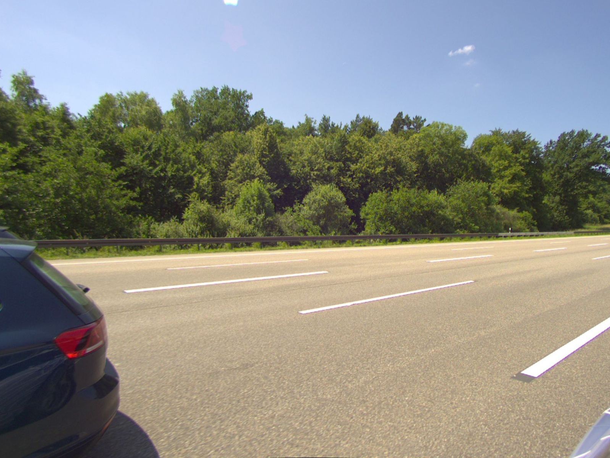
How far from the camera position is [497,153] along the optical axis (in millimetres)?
69422

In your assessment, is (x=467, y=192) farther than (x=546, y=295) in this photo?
Yes

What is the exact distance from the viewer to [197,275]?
11.0 metres

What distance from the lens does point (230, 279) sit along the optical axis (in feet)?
33.1

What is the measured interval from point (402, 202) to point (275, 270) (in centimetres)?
3034

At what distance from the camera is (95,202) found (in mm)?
21998

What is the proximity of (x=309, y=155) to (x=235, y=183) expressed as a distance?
10833 mm

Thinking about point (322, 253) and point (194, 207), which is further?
point (194, 207)

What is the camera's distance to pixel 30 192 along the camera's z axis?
20451 millimetres

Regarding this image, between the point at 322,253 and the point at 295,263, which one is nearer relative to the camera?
the point at 295,263

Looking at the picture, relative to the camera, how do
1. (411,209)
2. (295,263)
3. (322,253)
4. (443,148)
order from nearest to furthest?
1. (295,263)
2. (322,253)
3. (411,209)
4. (443,148)

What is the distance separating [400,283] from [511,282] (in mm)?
2988

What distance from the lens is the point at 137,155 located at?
32.0 metres

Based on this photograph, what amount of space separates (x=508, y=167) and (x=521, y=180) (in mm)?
3160

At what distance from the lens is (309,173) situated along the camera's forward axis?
145 ft

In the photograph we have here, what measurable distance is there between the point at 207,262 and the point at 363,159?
121ft

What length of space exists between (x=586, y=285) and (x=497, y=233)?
117 ft

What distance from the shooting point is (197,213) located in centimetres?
2593

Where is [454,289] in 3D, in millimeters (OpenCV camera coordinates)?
(3542, 1367, 8921)

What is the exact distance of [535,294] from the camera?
825 centimetres

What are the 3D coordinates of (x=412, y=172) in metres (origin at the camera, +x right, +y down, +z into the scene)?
(14.77, -7.47, 51.67)

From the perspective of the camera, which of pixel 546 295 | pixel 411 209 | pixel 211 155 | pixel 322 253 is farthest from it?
pixel 211 155

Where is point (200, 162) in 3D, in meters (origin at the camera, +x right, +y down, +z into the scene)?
(-11.12, -6.84, 40.40)
